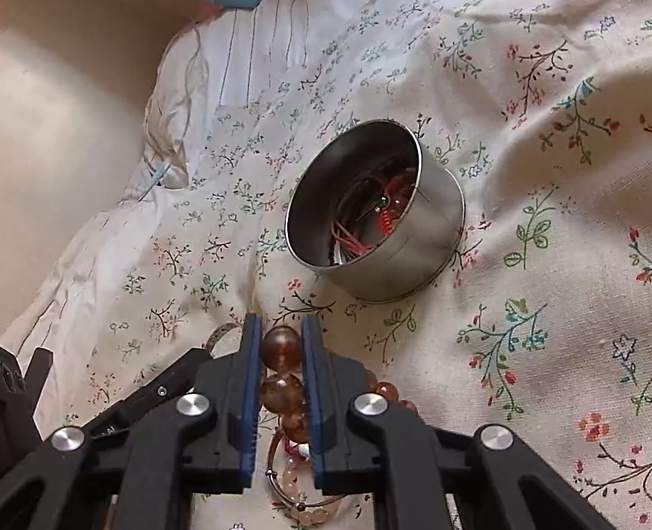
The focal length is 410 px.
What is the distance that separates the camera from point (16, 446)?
141 mm

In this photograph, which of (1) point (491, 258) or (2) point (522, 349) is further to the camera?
(1) point (491, 258)

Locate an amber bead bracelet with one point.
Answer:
(280, 346)

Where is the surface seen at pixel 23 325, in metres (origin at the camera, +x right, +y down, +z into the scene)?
(-0.505, 0.116, 0.539)

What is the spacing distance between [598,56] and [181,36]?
37.38 inches

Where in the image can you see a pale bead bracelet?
(298, 485)

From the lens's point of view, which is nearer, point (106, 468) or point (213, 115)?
point (106, 468)

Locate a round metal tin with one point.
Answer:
(371, 208)

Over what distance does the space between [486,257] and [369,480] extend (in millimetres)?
143

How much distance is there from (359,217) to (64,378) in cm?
42.1

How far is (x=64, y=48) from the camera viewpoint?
2.671 feet

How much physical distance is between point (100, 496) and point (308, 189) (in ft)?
0.734

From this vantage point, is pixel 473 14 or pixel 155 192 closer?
pixel 473 14

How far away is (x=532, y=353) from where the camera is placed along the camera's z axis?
0.144m

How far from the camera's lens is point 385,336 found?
0.220 meters

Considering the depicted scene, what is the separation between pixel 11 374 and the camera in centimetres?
19.2

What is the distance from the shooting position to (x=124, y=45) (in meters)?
0.939

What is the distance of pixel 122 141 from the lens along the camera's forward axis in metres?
0.890

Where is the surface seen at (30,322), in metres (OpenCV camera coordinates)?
(-0.492, 0.110, 0.546)

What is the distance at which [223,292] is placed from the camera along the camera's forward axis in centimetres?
40.1
